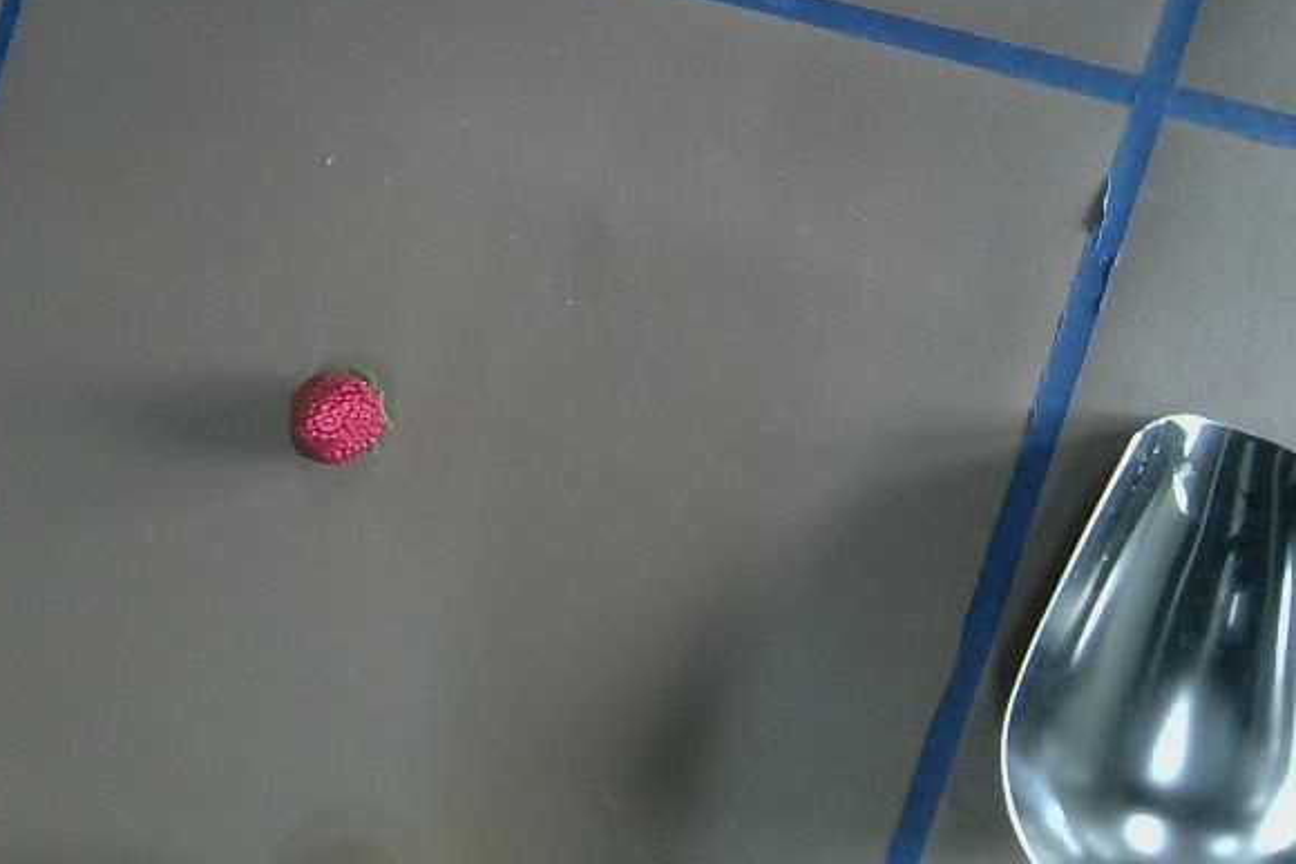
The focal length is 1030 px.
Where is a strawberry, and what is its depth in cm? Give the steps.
Location: (336, 414)
Edges: (289, 418), (387, 418)
Size in pixels = 387 − 289 = 98 px
Real size ≈ 3.3 cm
Depth = focal length × real size ÷ size in pixels = 1030 × 3.3 ÷ 98 = 34.7 cm
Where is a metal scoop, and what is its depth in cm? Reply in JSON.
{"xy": [1163, 666], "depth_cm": 30.2}
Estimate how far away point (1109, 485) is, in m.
0.309
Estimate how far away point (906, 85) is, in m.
0.341
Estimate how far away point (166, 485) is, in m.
0.381
